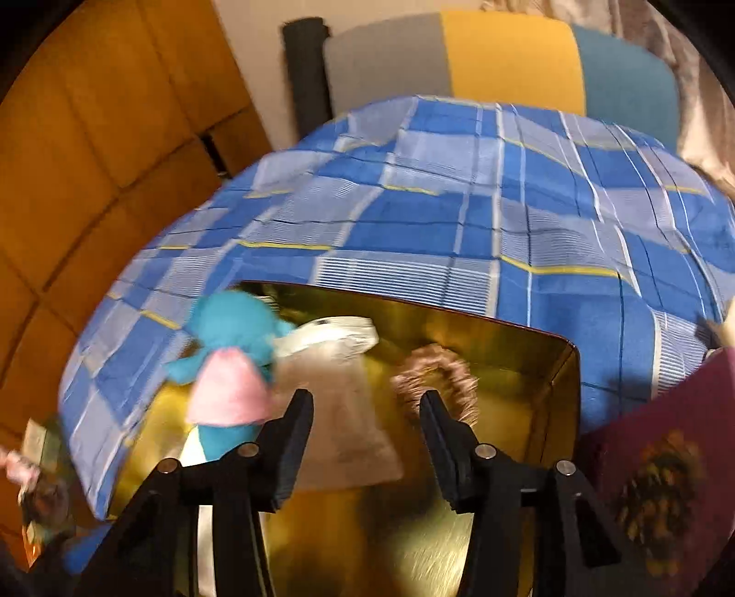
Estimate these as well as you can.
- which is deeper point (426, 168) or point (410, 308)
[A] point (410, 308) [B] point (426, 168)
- B
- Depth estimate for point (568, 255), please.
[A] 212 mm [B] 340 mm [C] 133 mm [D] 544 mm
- A
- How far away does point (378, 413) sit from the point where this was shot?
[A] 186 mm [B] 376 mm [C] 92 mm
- A
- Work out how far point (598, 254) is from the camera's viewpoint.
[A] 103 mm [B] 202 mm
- B
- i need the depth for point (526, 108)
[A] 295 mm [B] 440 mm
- B
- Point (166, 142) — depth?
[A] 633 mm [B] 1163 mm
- A
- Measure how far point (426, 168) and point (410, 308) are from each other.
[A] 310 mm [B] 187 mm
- A
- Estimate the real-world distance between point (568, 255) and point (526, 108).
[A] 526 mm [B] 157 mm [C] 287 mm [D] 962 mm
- A
